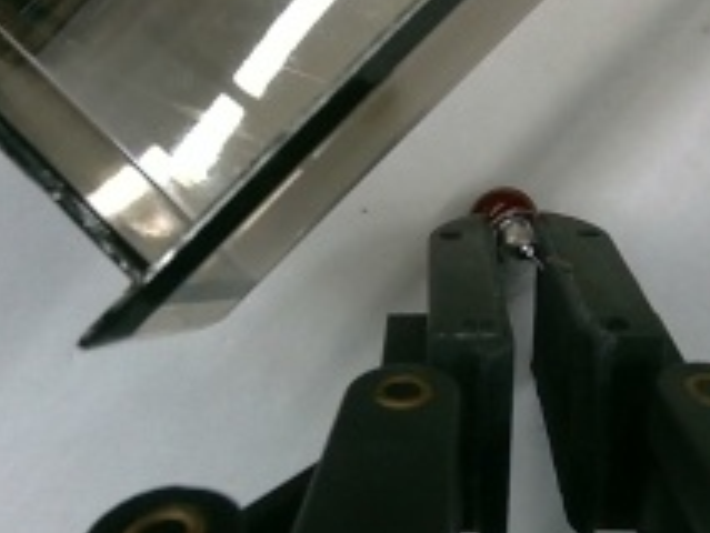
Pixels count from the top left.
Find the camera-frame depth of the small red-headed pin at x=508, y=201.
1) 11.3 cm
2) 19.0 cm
1) 11.3 cm
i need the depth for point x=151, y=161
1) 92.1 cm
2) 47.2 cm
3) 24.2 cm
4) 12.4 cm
4) 12.4 cm
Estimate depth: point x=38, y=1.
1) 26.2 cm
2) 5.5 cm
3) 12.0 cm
3) 12.0 cm
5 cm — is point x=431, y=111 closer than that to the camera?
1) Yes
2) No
2) No
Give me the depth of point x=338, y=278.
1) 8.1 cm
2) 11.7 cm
2) 11.7 cm
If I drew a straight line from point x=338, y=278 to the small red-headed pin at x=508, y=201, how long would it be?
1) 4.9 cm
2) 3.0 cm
2) 3.0 cm
